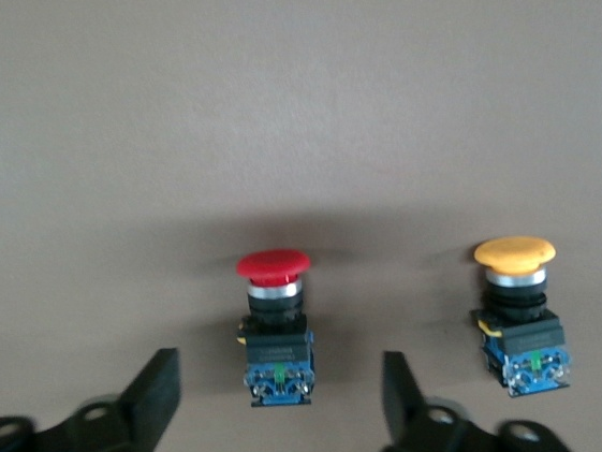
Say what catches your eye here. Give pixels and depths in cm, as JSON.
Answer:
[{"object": "yellow-capped button", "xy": [516, 311], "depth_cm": 21.6}]

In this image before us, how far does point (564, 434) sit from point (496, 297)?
10.7 centimetres

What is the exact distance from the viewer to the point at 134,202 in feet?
0.777

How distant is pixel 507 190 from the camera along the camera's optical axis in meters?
0.233

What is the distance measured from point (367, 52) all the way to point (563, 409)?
24.2cm

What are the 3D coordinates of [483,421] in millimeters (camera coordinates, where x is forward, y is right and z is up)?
(250, 111, -118)

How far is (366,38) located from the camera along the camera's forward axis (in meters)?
0.224

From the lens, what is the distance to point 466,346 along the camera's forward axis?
244mm

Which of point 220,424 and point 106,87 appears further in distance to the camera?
point 220,424

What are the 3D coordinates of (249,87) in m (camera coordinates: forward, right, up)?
(0.228, -0.028, 0.077)

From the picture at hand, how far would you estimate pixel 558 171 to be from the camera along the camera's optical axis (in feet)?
0.758

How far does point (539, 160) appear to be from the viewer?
23.0cm

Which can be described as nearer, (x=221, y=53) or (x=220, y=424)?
(x=221, y=53)

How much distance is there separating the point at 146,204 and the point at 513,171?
0.687 ft

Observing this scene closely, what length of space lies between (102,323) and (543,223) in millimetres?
263

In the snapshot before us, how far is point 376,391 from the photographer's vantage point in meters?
0.249

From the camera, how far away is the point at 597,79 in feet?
0.736

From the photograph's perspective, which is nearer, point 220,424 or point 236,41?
point 236,41
